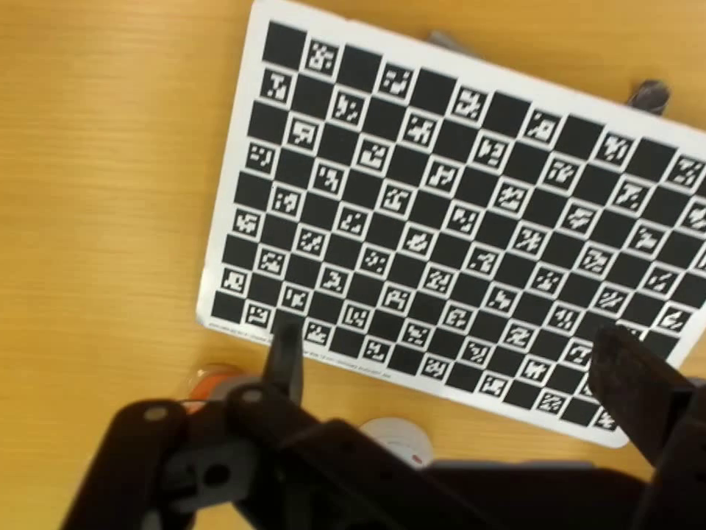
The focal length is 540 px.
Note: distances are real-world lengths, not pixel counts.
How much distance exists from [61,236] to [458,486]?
331mm

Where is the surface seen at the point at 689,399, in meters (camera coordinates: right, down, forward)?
(0.074, 0.029, 0.119)

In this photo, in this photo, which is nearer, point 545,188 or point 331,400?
point 545,188

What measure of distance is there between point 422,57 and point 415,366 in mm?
188

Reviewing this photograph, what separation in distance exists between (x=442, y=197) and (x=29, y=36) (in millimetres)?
249

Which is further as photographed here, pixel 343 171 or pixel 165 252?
pixel 165 252

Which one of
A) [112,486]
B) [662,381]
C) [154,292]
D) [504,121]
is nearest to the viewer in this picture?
[112,486]

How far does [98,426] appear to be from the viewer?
0.396 meters

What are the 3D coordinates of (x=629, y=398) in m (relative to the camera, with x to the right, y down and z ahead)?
(0.070, 0.034, 0.138)

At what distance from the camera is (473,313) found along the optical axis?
33.2cm

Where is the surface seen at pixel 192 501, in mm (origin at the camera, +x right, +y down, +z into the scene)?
(-33, 49, 111)

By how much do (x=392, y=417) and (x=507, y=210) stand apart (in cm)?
16.5

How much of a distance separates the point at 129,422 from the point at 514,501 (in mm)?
71

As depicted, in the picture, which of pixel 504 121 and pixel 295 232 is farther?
pixel 295 232

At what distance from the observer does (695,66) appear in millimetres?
284

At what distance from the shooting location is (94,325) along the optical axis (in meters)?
0.365

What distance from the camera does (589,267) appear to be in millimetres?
313

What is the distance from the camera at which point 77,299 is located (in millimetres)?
359

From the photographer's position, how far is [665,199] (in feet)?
0.959

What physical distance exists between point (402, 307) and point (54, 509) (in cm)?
33.2

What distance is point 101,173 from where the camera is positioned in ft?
1.074

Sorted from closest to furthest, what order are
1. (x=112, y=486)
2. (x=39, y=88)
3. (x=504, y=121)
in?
(x=112, y=486) → (x=504, y=121) → (x=39, y=88)

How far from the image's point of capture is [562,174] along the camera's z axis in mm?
292
